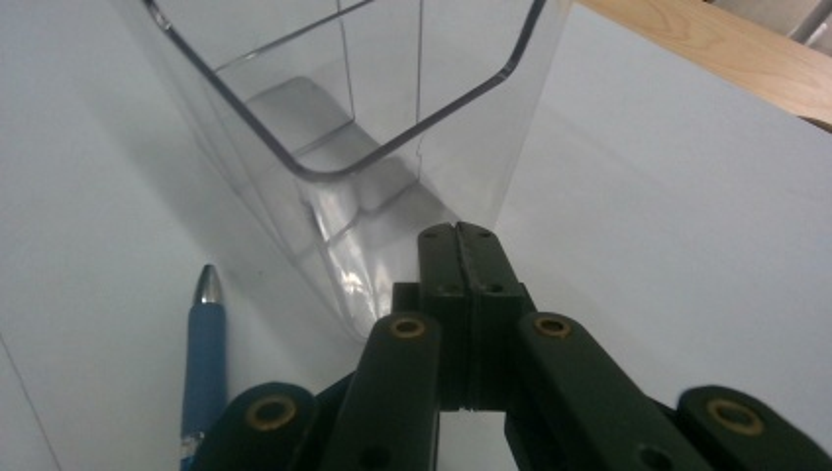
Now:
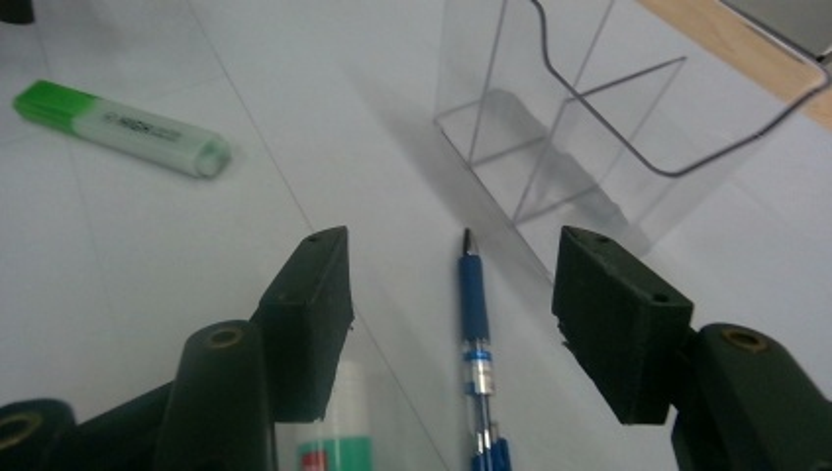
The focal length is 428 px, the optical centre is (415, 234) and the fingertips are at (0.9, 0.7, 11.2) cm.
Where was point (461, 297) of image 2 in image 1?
[189, 372]
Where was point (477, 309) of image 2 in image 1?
[200, 385]
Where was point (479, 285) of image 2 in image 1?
[214, 345]
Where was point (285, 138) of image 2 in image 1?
out of view
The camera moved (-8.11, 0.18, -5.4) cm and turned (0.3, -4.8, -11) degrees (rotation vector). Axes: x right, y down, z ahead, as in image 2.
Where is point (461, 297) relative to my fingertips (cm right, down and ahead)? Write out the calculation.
Same point in image 1: (189, 372)
Lens distortion: small
Without the rotation = (189, 372) rotated by (-0.3, 4.8, 11) degrees = (211, 328)
Disparity in x = 211 - 461 = -250 px
Pixels from centre = 211 - 415 = -204 px
Depth = (focal length × move right - pixels from centre × move ahead) / disparity = (428 × (-8.11) - (-204) × (-5.4)) / (-250) = (-3471.08 - 1101.6) / (-250) = -4572.68 / (-250) = 18.3 cm
Right of the camera = (x - centre x) × depth / focal length = (461 - 415) × 18.3 / 428 = 2.0 cm
Down from the camera = (y - centre y) × depth / focal length = (297 - 234) × 18.3 / 428 = 2.7 cm
From the fingertips = (right, down, depth) - fingertips = (2.0, 2.7, 18.3) - (0.9, 0.7, 11.2) = (1.1, 2.0, 7.1) cm
Between the fingers? no
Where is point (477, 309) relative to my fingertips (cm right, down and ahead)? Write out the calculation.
Same point in image 1: (200, 385)
Lens distortion: small
Without the rotation = (200, 385) rotated by (-0.3, 4.8, 11) degrees = (219, 343)
Disparity in x = 219 - 477 = -258 px
Pixels from centre = 219 - 415 = -196 px
Depth = (focal length × move right - pixels from centre × move ahead) / disparity = (428 × (-8.11) - (-196) × (-5.4)) / (-258) = (-3471.08 - 1058.4) / (-258) = -4529.48 / (-258) = 17.6 cm
Right of the camera = (x - centre x) × depth / focal length = (477 - 415) × 17.6 / 428 = 2.5 cm
Down from the camera = (y - centre y) × depth / focal length = (309 - 234) × 17.6 / 428 = 3.1 cm
From the fingertips = (right, down, depth) - fingertips = (2.5, 3.1, 17.6) - (0.9, 0.7, 11.2) = (1.6, 2.4, 6.4) cm
Between the fingers? no
